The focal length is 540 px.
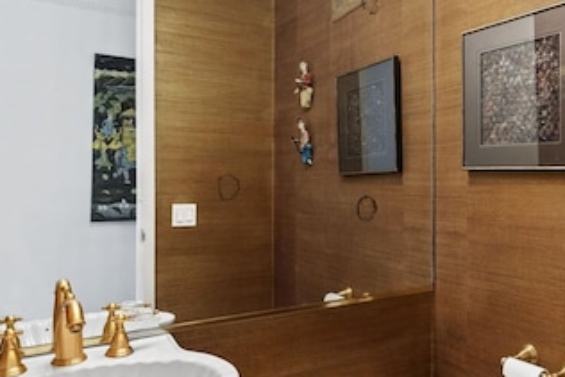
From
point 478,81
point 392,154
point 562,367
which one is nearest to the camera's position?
point 562,367

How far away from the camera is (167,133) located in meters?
1.59

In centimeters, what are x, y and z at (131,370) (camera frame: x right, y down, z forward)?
(-32, 41, 132)

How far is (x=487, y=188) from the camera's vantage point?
1.59 meters

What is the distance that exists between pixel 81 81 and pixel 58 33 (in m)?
0.12

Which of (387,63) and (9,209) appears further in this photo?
(387,63)

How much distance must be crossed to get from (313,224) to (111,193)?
0.60 metres

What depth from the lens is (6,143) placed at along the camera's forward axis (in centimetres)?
142

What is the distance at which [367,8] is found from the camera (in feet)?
6.05

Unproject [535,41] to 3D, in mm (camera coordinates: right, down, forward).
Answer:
(692, -403, 1381)

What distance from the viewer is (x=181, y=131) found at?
5.27 ft

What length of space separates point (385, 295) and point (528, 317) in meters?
0.49

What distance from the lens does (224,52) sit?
1.66 metres

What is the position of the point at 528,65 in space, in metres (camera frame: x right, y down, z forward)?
(0.68, -0.34, 1.41)

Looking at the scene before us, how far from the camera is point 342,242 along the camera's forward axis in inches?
70.8

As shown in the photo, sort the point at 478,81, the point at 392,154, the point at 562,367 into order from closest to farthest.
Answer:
the point at 562,367 → the point at 478,81 → the point at 392,154

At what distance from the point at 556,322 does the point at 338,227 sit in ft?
2.41

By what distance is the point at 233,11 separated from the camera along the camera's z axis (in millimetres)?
1662

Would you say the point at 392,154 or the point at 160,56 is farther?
the point at 392,154

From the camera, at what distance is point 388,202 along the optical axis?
1.87 meters

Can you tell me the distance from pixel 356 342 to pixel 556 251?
0.70 m

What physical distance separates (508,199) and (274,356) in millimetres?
821

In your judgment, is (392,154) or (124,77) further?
(392,154)
